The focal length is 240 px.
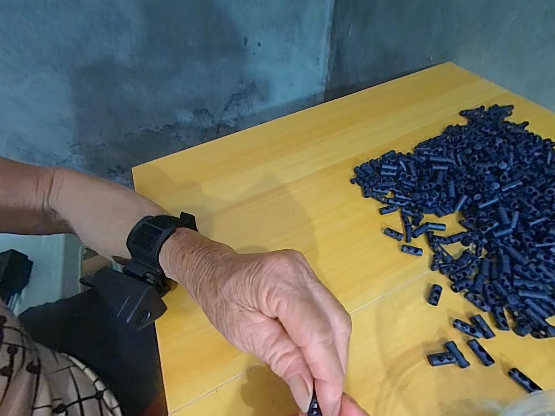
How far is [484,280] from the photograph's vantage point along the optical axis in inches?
8.70

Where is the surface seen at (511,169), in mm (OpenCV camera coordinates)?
(266, -44, 275)

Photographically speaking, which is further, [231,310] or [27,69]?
[27,69]

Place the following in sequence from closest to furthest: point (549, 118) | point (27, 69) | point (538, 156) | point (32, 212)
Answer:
point (32, 212) < point (538, 156) < point (549, 118) < point (27, 69)

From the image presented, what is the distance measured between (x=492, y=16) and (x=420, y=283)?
0.434 meters

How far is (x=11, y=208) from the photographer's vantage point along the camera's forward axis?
0.222m

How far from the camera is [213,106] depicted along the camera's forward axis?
2.644 feet

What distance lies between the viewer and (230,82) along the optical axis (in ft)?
2.585

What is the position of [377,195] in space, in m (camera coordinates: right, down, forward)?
(0.118, -0.015, 0.286)

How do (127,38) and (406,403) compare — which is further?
(127,38)

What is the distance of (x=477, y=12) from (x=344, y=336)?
0.526 m

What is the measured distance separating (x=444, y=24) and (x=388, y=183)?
37.6 cm

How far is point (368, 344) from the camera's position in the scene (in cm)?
20.4

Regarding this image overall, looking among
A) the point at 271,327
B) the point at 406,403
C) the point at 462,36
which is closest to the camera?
the point at 271,327

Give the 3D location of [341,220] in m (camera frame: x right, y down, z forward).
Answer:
(0.073, 0.014, 0.275)

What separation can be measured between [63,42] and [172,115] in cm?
28.5

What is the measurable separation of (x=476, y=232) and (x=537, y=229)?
0.049 m

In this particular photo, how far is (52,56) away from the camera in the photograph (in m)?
0.575

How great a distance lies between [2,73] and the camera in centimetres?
55.0

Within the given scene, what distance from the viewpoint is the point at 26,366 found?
189 millimetres

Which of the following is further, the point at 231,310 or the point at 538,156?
the point at 538,156

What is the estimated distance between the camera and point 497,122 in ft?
1.106

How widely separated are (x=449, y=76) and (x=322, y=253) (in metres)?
0.430
